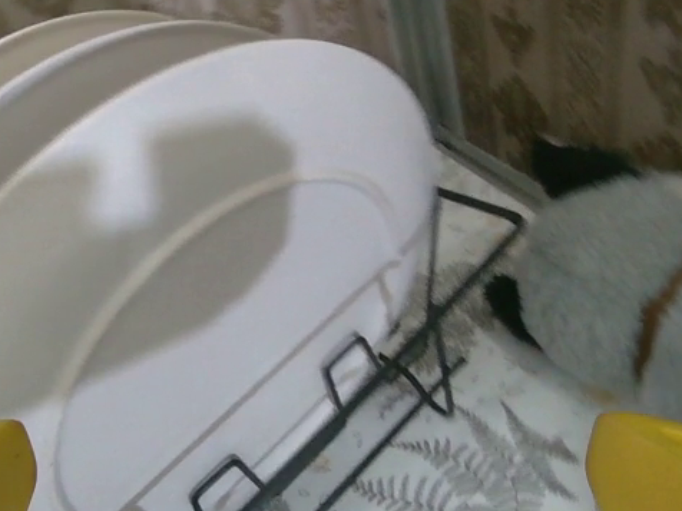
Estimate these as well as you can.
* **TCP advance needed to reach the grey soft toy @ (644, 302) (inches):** 5.4
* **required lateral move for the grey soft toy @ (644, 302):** right
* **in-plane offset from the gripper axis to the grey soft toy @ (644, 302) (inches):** right 5.9 / down 2.4
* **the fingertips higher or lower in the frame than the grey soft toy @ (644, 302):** lower
